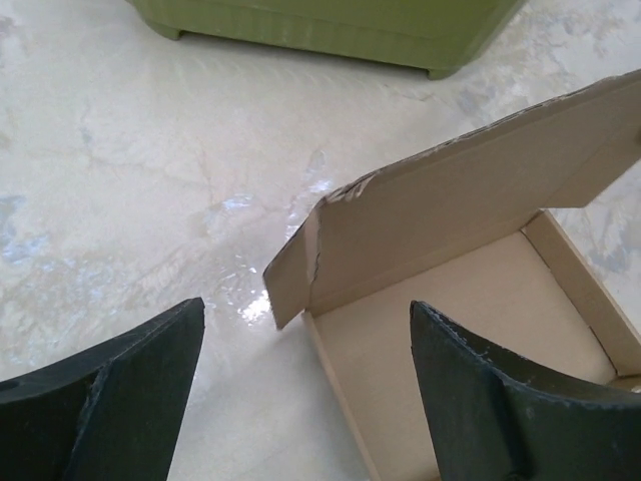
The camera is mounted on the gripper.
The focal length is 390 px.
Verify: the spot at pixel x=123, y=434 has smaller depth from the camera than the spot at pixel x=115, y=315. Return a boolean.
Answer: True
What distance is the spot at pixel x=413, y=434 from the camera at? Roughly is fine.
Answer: 269 mm.
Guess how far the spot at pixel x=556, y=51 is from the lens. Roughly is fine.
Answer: 415 mm.
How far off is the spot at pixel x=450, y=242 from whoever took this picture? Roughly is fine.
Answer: 258 mm.
